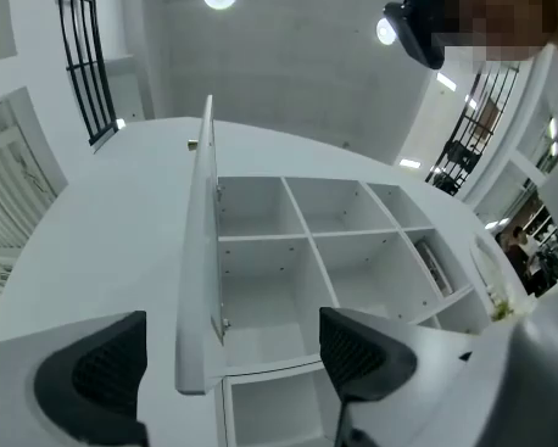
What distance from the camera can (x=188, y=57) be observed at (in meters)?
3.065

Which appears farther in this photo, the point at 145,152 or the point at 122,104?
the point at 122,104

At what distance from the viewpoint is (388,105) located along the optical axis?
425.9 centimetres

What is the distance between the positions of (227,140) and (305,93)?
382.1 centimetres

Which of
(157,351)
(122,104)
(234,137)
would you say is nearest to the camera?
(157,351)

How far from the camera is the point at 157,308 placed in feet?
1.664

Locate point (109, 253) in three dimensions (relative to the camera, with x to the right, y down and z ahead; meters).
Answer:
(-0.726, 0.138, 0.579)

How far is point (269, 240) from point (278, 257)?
0.108 m

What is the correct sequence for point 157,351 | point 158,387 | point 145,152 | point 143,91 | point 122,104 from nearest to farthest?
point 158,387 < point 157,351 < point 145,152 < point 143,91 < point 122,104

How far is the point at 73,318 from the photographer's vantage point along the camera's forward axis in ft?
1.199

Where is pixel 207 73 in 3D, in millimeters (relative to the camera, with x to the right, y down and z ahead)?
(-1520, -3643, 3452)

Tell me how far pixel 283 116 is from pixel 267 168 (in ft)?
13.321

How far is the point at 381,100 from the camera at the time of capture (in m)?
4.212

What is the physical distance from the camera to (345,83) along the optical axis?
398.0 cm

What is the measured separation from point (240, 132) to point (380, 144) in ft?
16.328

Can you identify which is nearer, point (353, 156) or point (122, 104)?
point (353, 156)

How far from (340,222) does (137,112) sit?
4.983 m

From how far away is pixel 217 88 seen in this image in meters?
3.755

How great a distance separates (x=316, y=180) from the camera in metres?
0.833

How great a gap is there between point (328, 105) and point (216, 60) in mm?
3003

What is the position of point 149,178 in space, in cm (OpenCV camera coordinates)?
(-82.7, -30.2, 97.9)

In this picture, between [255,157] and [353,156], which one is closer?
[255,157]

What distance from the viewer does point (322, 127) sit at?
487.4 cm
